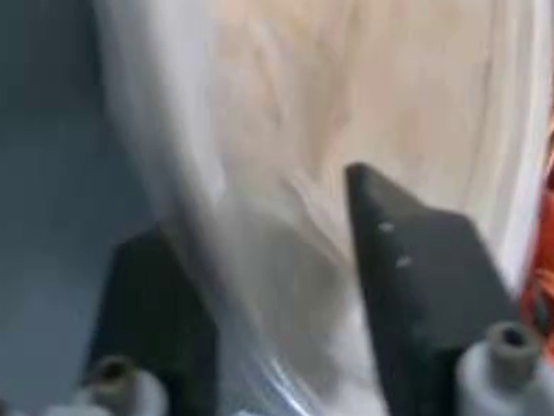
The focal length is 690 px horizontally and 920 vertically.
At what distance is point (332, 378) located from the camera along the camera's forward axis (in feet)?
0.454

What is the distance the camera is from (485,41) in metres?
0.177

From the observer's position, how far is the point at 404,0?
17.5cm

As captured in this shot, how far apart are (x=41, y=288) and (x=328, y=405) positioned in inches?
2.87

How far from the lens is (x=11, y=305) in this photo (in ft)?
0.518

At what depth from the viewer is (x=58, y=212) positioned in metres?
0.170

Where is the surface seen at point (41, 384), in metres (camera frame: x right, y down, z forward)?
(-0.055, 0.031, 0.159)

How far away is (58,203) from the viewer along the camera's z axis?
170mm

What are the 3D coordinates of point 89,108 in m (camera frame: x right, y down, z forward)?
(-0.050, -0.020, 0.181)

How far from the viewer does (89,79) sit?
0.183m

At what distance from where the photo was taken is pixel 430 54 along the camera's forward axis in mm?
175

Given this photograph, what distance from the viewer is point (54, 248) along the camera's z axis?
6.60 inches

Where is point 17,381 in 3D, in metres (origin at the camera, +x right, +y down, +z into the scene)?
(-0.060, 0.030, 0.156)
